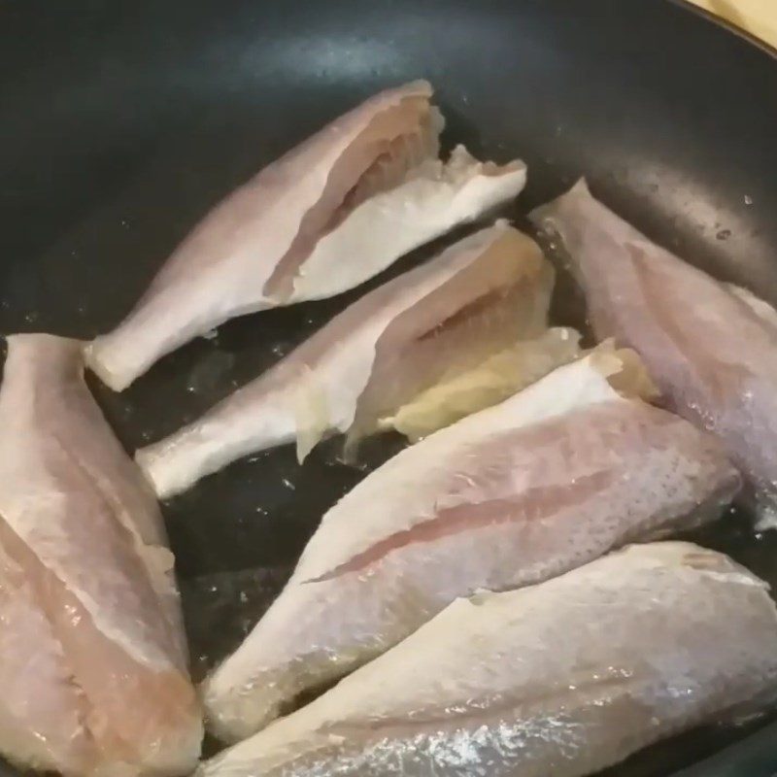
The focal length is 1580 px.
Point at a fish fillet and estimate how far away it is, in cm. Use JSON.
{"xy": [471, 527], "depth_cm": 35.9}
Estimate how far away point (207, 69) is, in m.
0.47
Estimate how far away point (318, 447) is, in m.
0.40
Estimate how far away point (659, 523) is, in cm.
37.4
